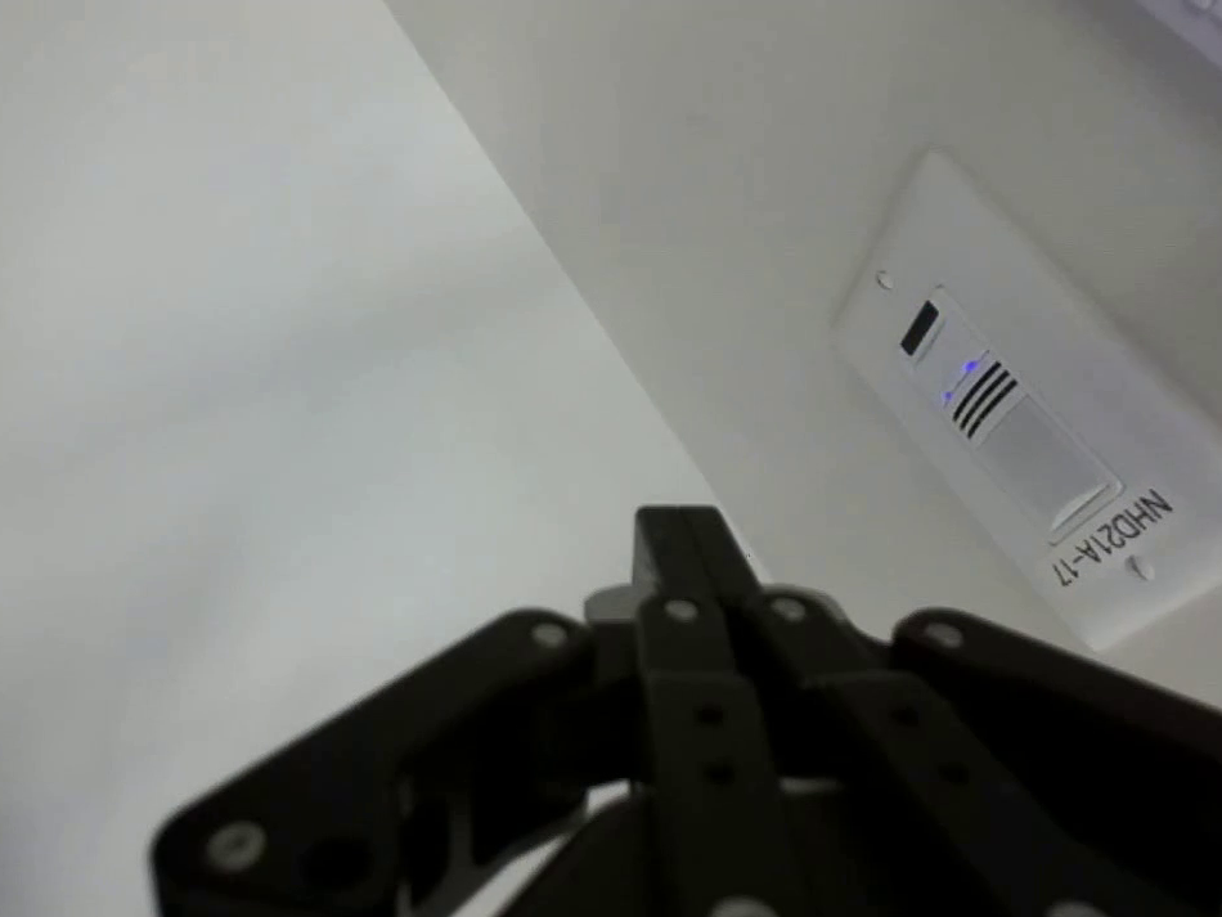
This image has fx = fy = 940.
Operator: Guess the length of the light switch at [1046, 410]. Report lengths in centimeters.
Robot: Best guess, 11.5cm.
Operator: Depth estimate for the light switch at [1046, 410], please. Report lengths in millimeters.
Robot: Looks like 226mm.
